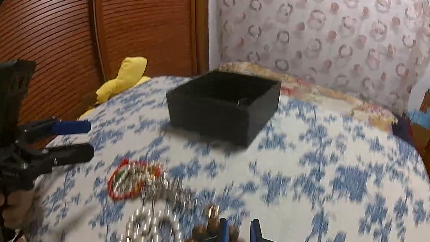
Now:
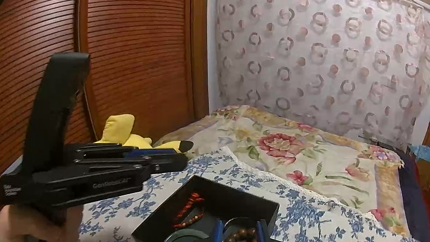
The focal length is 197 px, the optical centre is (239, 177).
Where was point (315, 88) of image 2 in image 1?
[313, 52]
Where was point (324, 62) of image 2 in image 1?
[323, 28]
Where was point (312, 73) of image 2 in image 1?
[311, 37]
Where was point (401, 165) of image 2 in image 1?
[395, 121]
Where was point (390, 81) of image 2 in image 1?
[387, 49]
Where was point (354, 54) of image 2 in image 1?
[352, 22]
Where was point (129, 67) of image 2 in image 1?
[139, 24]
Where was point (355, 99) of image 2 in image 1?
[353, 63]
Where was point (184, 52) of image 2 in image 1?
[189, 13]
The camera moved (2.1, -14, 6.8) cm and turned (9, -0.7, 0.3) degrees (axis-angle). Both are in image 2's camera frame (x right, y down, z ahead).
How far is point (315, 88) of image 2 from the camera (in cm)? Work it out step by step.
In image 1: (313, 52)
Lens distortion: too large to triangulate
Depth ≈ 168.5 cm
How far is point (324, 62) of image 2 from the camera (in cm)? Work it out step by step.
In image 1: (323, 28)
Lens distortion: too large to triangulate
Depth ≈ 149.2 cm
